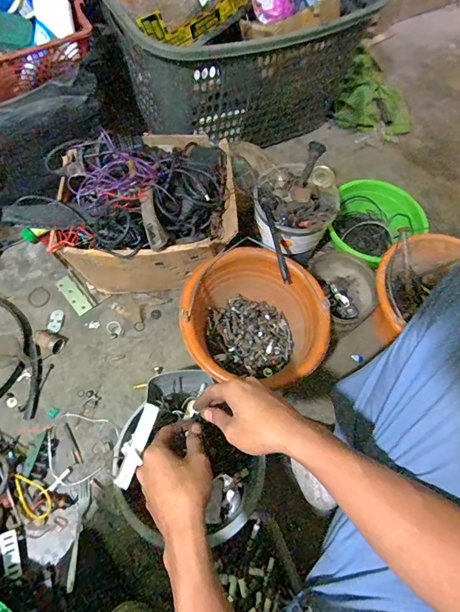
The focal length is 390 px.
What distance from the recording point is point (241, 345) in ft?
2.367

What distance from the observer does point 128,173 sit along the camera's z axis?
62.3cm

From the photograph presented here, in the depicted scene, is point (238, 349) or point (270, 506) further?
point (238, 349)

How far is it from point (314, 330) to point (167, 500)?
0.382 meters

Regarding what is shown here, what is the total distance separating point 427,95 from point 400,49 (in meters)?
0.152

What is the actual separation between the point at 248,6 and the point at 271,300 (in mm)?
584

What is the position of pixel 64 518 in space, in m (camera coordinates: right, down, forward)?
(-0.279, 0.358, 0.657)

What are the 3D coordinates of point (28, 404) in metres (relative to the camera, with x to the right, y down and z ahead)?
(-0.376, 0.183, 0.727)

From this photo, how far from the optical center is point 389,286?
0.720 metres

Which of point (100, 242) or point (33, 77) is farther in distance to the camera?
point (33, 77)

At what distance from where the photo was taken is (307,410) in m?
0.769

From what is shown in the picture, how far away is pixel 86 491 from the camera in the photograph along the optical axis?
2.210 ft

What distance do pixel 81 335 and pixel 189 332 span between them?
0.273 metres

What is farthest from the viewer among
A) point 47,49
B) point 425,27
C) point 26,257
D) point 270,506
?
point 425,27

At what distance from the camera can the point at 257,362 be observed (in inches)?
27.87

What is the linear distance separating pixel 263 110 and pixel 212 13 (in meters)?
0.200

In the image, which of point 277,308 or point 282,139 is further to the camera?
point 282,139

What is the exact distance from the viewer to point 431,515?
342 mm

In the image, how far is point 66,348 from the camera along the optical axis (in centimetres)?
76.6

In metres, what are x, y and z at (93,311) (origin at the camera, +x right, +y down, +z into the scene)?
(-0.287, 0.011, 0.820)

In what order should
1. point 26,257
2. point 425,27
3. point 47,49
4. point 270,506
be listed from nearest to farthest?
point 270,506 → point 47,49 → point 26,257 → point 425,27

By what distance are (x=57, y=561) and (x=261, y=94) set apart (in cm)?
93.5

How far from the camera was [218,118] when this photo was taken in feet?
2.708
